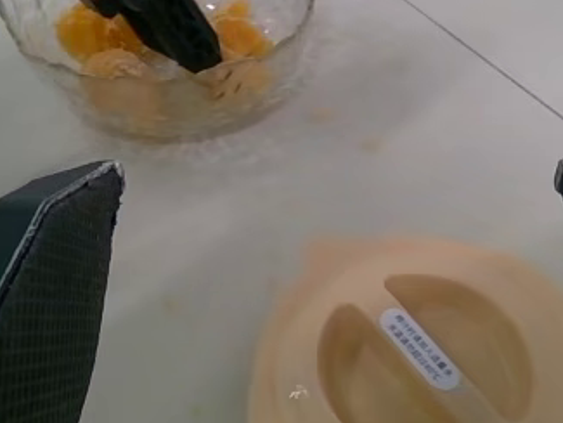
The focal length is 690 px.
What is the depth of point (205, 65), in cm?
39.5
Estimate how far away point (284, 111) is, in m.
0.410
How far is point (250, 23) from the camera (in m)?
0.452
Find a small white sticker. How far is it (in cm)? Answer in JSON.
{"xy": [433, 364], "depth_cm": 25.6}
